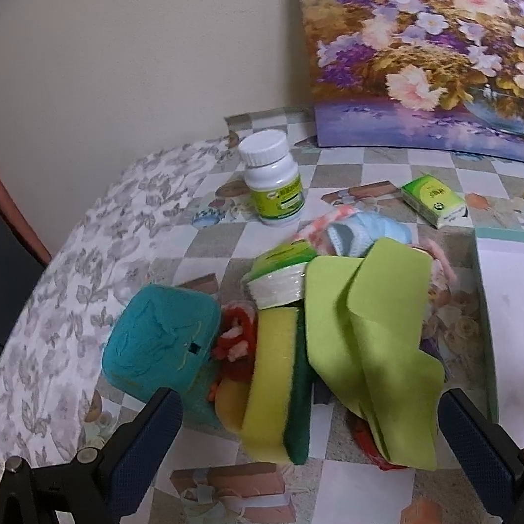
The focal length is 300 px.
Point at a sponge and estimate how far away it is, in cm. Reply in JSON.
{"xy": [264, 427], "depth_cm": 15.1}
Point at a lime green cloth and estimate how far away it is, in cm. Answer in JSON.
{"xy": [365, 306], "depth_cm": 17.0}
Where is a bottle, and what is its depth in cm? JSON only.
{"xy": [272, 177], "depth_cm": 28.6}
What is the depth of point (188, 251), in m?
0.348
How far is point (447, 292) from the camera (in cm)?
25.8
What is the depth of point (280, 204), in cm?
31.1
